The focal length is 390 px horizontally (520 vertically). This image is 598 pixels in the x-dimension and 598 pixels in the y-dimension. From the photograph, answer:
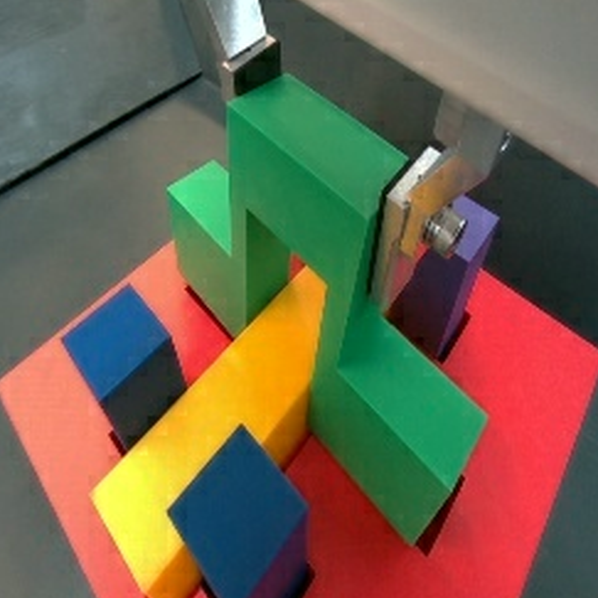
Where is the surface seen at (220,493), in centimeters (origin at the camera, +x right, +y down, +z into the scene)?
(-2.3, 4.3, 11.4)

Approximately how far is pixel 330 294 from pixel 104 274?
248 mm

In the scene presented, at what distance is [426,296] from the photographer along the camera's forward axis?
0.189 meters

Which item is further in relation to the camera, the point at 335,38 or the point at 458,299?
the point at 335,38

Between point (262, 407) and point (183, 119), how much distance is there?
1.111ft

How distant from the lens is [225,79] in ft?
0.413

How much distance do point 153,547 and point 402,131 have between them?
0.970ft

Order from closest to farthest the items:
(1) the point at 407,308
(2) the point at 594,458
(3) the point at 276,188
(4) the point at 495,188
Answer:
(3) the point at 276,188, (1) the point at 407,308, (2) the point at 594,458, (4) the point at 495,188

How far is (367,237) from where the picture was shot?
105 mm

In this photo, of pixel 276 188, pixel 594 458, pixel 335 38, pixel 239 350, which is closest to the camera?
pixel 276 188

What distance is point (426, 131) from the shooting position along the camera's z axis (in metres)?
0.312

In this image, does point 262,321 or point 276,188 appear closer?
point 276,188

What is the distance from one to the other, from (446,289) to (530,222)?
143mm

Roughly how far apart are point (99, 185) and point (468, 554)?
367 mm

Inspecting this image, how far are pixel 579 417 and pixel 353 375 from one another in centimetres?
12.9

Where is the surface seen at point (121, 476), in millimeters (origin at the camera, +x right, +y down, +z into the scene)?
(-67, 50, 144)

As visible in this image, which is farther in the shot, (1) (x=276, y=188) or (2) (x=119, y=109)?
(2) (x=119, y=109)

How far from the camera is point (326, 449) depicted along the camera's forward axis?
0.180 meters

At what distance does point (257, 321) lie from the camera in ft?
0.589

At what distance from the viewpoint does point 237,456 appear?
11.9 centimetres

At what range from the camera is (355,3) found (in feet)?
0.242

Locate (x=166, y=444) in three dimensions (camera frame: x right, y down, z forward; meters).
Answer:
(-0.052, 0.043, 0.150)

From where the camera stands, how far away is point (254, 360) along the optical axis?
169 millimetres
